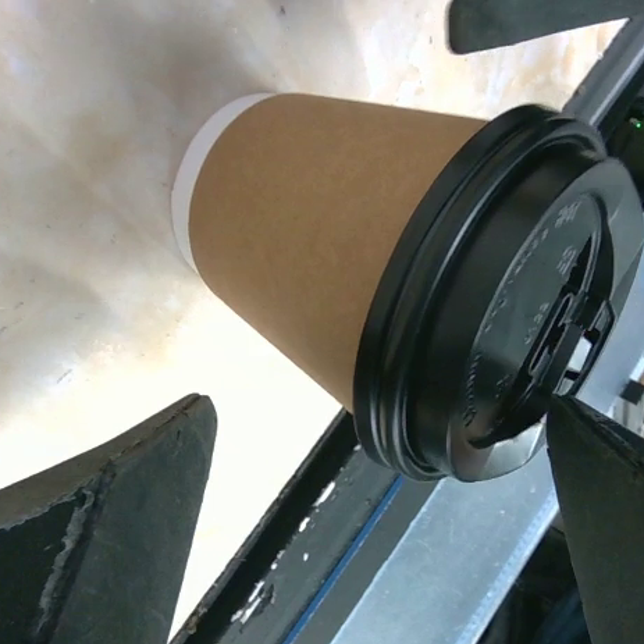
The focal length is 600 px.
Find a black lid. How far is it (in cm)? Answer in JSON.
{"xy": [501, 274], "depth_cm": 10.4}
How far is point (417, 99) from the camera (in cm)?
22.8
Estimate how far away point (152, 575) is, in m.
0.11
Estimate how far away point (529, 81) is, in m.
0.28
